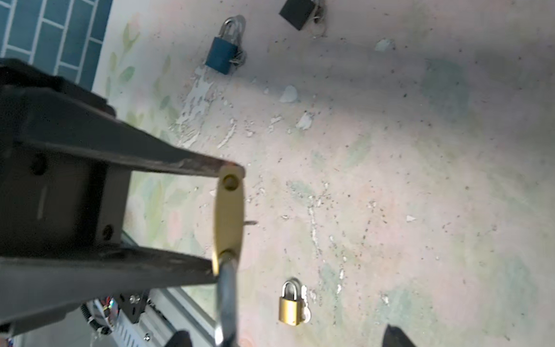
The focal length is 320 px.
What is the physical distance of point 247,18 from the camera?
37.8cm

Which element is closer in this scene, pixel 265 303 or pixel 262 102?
pixel 265 303

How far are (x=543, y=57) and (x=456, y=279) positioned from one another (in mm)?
149

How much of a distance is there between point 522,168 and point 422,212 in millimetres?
68

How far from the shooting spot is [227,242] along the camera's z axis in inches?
4.30

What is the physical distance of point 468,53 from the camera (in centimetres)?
23.2

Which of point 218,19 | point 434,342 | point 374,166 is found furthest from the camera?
point 218,19

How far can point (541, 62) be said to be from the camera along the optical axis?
0.674ft

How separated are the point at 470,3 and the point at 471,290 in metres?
0.192

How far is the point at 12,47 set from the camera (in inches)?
22.81

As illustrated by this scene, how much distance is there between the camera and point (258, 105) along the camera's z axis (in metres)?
0.356

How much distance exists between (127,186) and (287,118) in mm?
187

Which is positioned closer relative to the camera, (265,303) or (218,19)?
(265,303)

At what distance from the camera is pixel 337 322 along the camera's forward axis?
0.281 m

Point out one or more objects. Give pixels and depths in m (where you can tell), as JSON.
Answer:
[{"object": "shackle", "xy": [225, 327]}, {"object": "blue padlock", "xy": [222, 50], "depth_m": 0.380}, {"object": "black padlock", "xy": [299, 5], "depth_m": 0.317}]

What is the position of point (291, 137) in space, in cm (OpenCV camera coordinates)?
(1.5, -3.3, 32.4)

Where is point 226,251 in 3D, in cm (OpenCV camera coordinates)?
(-1.7, 2.4, 10.9)

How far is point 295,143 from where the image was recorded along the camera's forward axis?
32.2cm
